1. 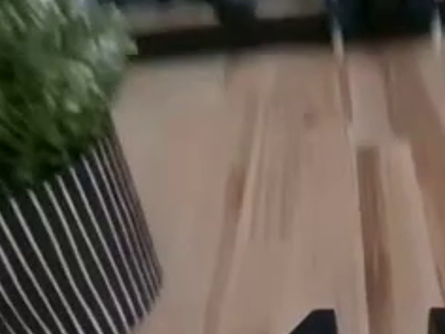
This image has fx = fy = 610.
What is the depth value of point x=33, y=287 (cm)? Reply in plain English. Point x=33, y=287 sits about 33.1 centimeters away.
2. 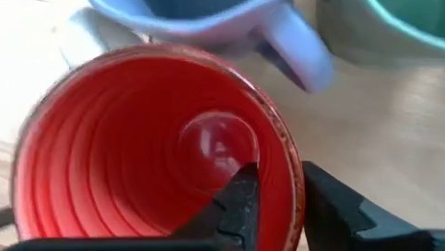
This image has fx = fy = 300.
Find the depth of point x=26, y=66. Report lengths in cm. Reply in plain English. Estimated at 26.7 centimeters.
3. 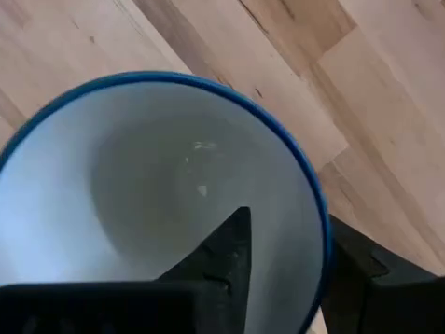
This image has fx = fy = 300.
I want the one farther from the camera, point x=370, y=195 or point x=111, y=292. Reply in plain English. Looks like point x=370, y=195.
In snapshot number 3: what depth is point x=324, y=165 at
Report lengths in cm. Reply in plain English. Maybe 17.3 centimeters.
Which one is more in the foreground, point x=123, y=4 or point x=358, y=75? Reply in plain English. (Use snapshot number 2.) It's point x=123, y=4.
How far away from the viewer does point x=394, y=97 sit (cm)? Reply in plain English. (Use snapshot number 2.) Maybe 16.9 centimeters.
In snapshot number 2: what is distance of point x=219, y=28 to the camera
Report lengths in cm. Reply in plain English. Roughly 9.0 centimeters from the viewpoint.
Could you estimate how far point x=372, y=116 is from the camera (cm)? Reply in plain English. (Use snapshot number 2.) Maybe 17.3 centimeters.
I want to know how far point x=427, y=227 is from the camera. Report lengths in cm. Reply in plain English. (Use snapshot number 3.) About 17.1 centimeters from the camera.
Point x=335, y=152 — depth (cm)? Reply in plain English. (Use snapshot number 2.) Depth: 17.9 centimeters.
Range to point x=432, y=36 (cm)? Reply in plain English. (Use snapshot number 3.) 16.0 centimeters.
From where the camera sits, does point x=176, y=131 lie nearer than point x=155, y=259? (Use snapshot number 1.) No.
